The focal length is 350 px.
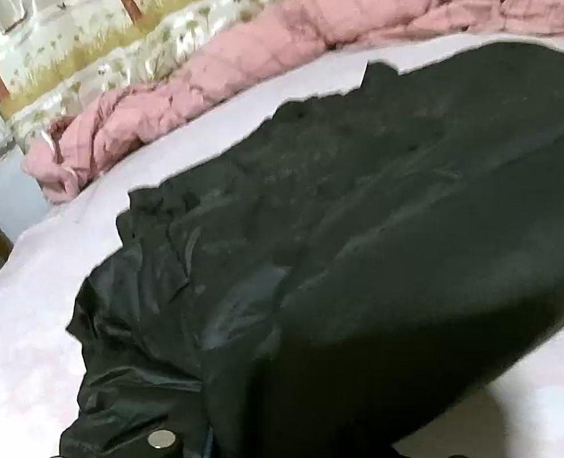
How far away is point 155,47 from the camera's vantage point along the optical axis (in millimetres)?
1060

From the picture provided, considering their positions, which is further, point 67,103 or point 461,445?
point 67,103

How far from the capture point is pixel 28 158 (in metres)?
0.80

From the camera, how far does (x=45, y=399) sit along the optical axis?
0.20m

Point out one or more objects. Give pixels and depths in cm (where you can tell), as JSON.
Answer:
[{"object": "pale pink bed sheet", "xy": [16, 359], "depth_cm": 27.2}, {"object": "crumpled pink quilt", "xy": [232, 70], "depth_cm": 87.1}, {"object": "large black jacket", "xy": [396, 223]}]

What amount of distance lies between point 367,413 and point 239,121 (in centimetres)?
60.1

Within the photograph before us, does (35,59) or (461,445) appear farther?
(35,59)

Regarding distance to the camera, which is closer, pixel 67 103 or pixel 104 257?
pixel 104 257

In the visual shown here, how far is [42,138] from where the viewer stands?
2.541 feet

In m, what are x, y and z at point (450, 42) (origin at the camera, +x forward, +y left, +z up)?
(0.593, -0.354, 0.403)

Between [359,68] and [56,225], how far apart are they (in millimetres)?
729

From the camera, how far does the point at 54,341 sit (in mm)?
267

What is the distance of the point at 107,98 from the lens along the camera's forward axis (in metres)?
0.91

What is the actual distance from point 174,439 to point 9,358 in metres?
0.36

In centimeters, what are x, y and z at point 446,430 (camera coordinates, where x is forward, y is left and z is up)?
(10.2, -6.3, -7.1)

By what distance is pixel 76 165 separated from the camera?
819mm

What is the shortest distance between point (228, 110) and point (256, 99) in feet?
0.24

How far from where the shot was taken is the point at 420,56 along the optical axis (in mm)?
561
